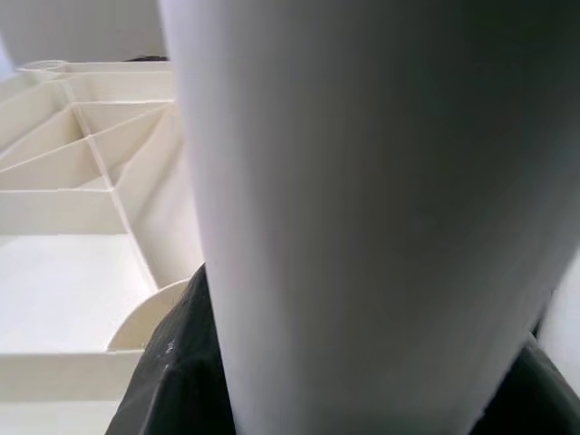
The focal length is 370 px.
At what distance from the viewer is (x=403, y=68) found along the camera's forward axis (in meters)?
0.039

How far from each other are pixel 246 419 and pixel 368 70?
2.16 inches

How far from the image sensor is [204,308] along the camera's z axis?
2.51 inches

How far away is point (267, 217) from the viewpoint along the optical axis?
0.164 ft

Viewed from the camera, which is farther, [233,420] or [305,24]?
[233,420]

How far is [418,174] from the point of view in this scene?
4.3 cm

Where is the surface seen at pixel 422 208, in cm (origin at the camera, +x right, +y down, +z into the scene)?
(1.6, 0.0, 4.5)

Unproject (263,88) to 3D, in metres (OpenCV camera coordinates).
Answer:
(-0.003, -0.015, 0.044)

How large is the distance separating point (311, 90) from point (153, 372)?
0.155 feet

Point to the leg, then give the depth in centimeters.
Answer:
(362, 200), 4.5 centimeters

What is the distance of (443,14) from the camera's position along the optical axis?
3.6 cm

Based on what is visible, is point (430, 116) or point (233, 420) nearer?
point (430, 116)

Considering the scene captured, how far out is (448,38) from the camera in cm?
3.7

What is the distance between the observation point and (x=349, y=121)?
0.137ft

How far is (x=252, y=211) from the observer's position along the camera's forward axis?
2.01 inches

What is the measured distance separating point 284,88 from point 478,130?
23 mm

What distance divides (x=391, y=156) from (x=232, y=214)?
2.4cm
